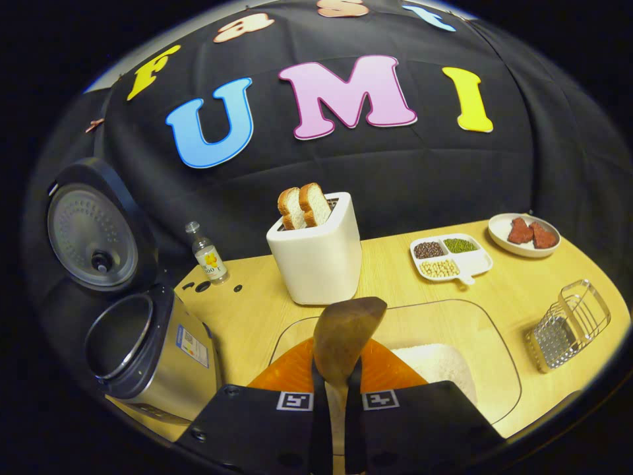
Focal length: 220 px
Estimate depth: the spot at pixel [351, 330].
9.1 cm.
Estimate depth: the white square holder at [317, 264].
32.1 cm.
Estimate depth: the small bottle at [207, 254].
49.0 cm.
